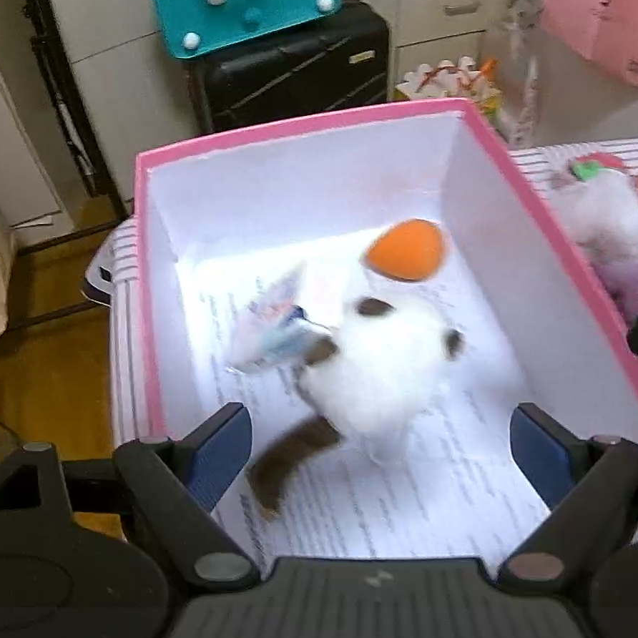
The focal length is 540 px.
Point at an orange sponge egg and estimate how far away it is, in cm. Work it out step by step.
Pixel: (406, 249)
Edge pixels: (384, 277), (437, 227)
Span in the image = √((437 - 384)² + (277 - 227)²) = 73 px
Physical span ≈ 4.8 cm
Distance = focal length × physical span / span in the image = 540 × 4.8 / 73 = 35.5 cm
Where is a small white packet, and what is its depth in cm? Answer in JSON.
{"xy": [269, 325], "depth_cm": 27.8}
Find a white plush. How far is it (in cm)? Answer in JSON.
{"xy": [598, 211], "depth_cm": 34.4}
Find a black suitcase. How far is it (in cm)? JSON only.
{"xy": [292, 68], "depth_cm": 81.4}
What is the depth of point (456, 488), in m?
0.280
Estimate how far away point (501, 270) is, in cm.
32.4
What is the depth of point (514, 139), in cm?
134.8
